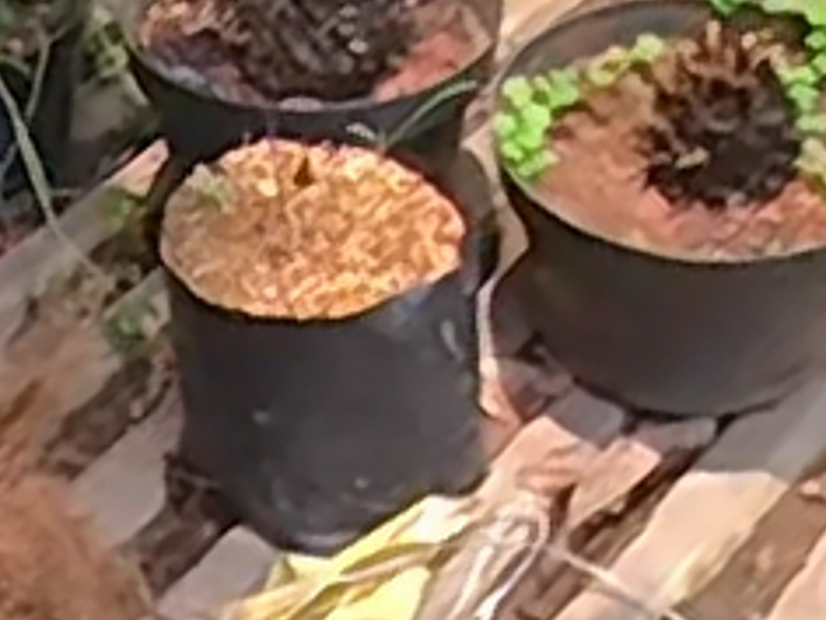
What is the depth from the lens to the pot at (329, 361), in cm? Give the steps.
Edge pixels: (316, 140), (316, 553)
True size parallel to the image plane ≈ 21.1 cm
Size in pixels = 553 - 140 = 413 px
Focal length ≈ 1970 px
Depth = focal length * true size / size in pixels = 1970 * 21.1 / 413 = 100.6 cm
